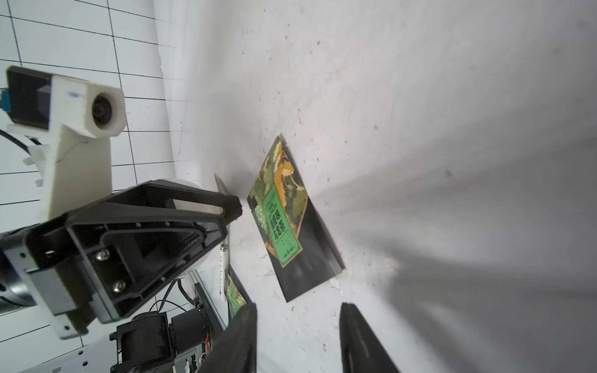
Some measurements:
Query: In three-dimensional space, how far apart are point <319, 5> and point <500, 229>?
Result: Around 4.3 inches
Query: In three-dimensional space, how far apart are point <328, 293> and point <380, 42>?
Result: Around 4.7 inches
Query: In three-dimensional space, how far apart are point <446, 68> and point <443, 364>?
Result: Around 3.7 inches
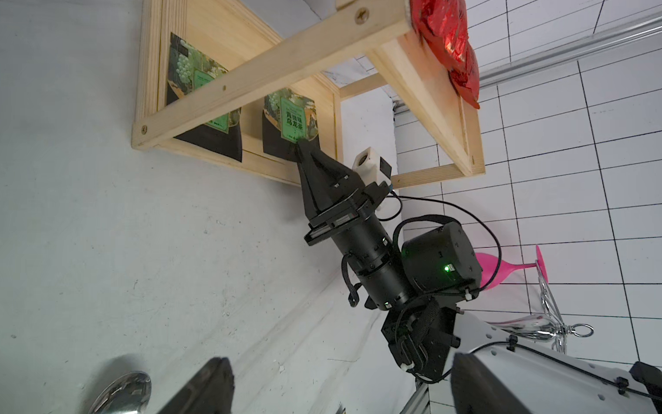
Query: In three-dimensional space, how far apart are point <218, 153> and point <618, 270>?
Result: Around 30.0 inches
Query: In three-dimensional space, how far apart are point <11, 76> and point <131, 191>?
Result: Around 3.6 inches
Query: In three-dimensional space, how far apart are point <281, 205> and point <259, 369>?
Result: Around 7.1 inches
